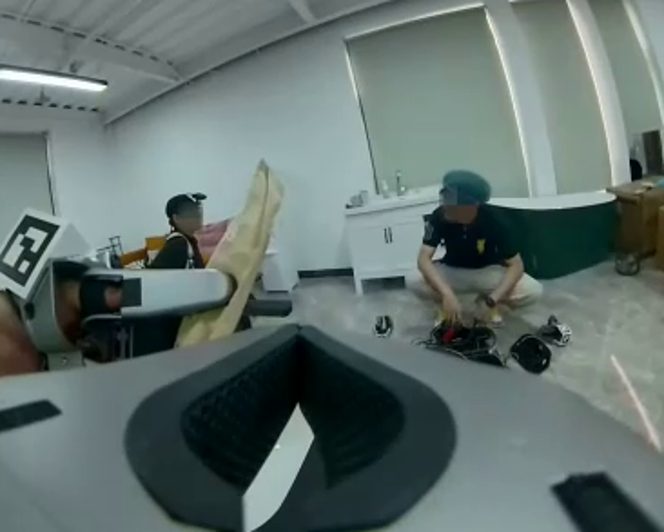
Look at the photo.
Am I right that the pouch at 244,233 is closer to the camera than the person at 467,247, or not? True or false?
True.
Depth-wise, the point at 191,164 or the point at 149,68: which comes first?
The point at 149,68.
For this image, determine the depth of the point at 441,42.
215 cm.
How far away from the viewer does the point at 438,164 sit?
264 cm.
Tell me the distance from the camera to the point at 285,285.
295 cm.
